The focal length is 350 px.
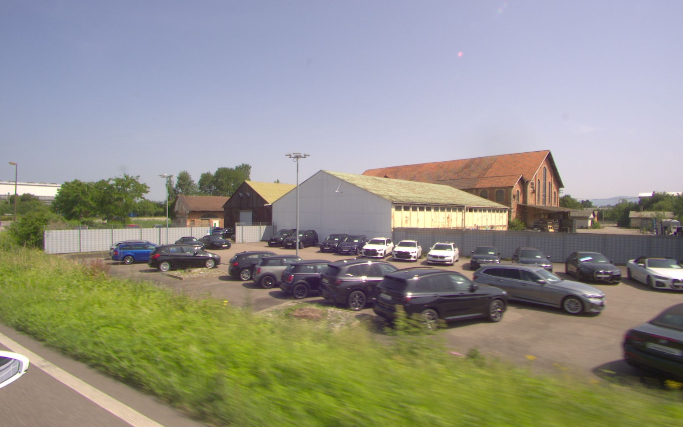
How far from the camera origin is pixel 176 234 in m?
38.5

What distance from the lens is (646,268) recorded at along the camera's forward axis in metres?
18.0

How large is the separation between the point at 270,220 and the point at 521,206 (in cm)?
4043

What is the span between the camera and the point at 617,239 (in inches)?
991

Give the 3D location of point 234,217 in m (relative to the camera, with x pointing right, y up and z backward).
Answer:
(-17.16, -0.72, -56.20)

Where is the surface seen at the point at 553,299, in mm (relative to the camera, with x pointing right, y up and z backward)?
(7705, -3023, -12780)

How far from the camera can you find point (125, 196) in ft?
199

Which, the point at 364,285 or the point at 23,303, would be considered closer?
the point at 23,303

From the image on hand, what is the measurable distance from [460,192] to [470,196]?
2703 mm

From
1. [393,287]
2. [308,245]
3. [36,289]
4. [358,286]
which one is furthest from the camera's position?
[308,245]

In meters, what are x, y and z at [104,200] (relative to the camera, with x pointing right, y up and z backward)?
(-41.57, 2.19, -61.82)

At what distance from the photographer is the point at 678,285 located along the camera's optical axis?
1610 cm

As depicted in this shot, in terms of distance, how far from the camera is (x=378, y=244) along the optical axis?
29484mm

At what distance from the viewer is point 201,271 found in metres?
20.4

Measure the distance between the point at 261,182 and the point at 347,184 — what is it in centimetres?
2159

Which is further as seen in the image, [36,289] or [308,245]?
[308,245]

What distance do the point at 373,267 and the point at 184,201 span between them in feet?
192

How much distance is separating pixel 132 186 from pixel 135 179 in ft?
7.55

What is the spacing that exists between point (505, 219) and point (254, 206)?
37396 mm

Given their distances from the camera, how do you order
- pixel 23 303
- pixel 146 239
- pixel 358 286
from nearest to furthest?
pixel 23 303
pixel 358 286
pixel 146 239

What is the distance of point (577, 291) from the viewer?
12341 millimetres

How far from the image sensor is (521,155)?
219 feet
